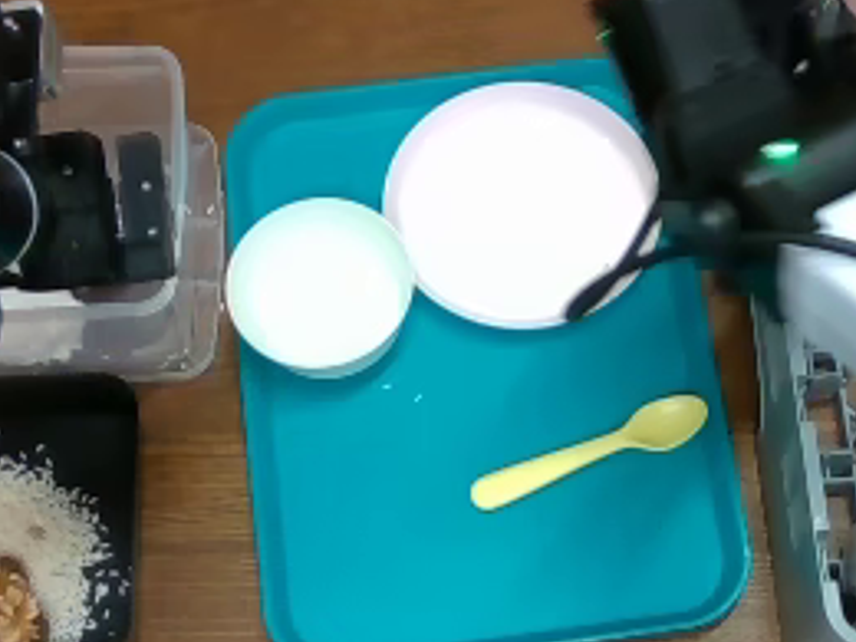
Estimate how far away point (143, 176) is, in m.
0.692
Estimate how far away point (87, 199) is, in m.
0.675
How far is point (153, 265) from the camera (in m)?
0.694
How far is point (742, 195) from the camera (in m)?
0.574
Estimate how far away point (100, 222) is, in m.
0.675
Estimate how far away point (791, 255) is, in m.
0.559
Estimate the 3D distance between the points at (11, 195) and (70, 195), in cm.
4.5
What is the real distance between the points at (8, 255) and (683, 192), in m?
0.289
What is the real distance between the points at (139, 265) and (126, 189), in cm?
3.5
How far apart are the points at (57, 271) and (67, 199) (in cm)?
3.3
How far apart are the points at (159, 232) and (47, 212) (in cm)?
5.1
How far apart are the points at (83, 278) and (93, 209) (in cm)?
3.2
